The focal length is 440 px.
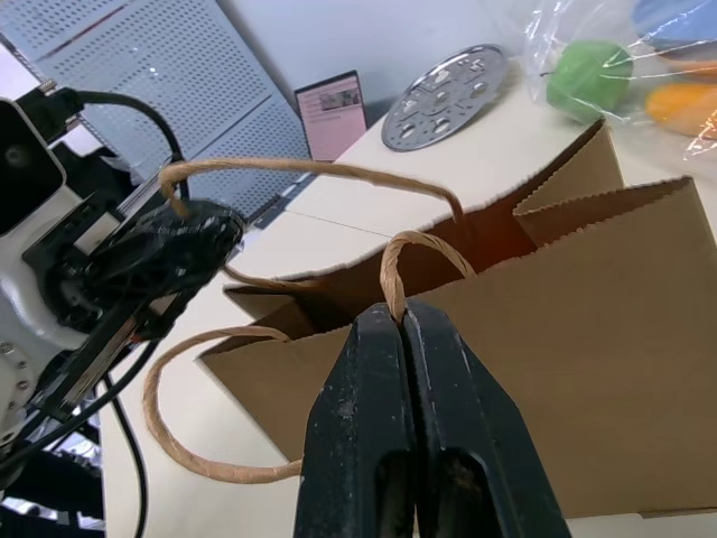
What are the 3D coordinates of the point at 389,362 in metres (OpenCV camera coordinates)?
(0.006, 0.015, 0.071)

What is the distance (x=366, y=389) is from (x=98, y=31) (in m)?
1.251

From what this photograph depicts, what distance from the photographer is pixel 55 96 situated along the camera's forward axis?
6.90 inches

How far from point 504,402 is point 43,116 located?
0.637 ft

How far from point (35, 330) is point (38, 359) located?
0.109 ft

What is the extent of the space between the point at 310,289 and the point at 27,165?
119 mm

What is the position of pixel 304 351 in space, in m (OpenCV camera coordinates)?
(-0.017, 0.031, 0.165)

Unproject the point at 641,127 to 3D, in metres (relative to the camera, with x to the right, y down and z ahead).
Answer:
(0.258, -0.126, 0.388)

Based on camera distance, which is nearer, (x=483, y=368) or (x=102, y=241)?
(x=483, y=368)

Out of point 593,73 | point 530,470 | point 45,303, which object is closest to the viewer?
point 530,470

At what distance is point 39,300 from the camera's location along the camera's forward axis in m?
0.166

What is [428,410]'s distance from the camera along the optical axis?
64mm

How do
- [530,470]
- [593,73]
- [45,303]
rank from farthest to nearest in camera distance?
[593,73], [45,303], [530,470]

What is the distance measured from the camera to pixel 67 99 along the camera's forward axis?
0.177 m

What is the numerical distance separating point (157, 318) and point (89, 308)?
0.090 feet

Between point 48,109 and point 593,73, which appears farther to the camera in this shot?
point 593,73

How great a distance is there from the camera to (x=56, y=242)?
0.534 ft

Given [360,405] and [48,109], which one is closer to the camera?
[360,405]

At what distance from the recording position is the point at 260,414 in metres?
0.196

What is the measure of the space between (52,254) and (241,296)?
7.5cm

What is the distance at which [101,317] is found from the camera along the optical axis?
174 millimetres

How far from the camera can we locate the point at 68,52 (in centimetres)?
100.1

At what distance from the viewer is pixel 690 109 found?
34.0cm
